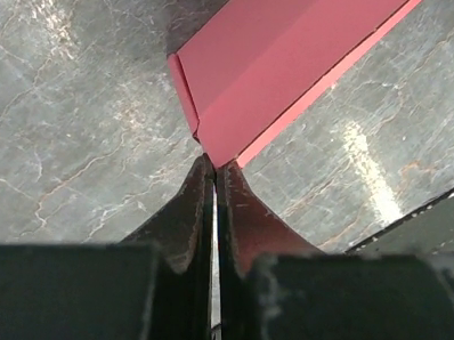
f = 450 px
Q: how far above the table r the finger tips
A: 8.8 centimeters
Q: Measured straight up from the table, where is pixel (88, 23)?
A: 0.0 centimeters
